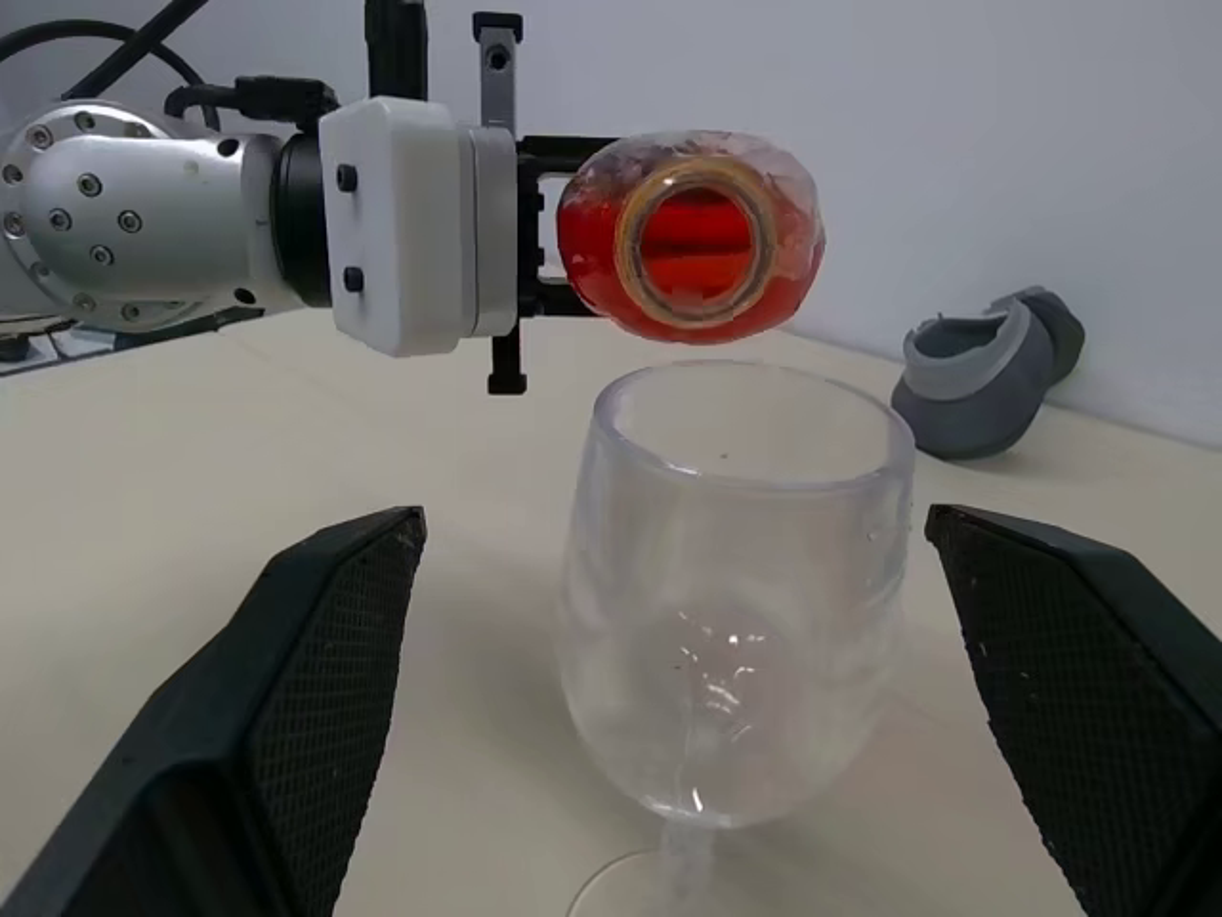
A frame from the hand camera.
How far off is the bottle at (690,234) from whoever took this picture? 15.2 cm, roughly.
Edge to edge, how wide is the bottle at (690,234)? Just about 5.8 cm.
